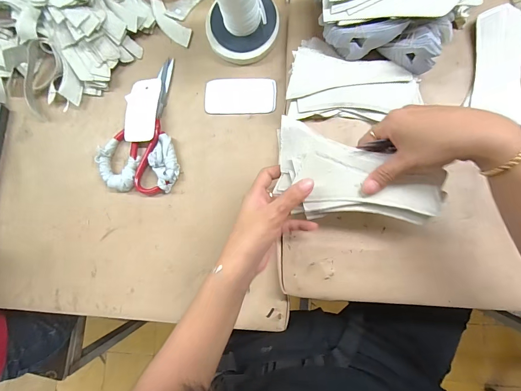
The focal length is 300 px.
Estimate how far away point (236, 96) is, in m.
0.46
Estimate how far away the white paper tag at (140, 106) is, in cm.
47.1
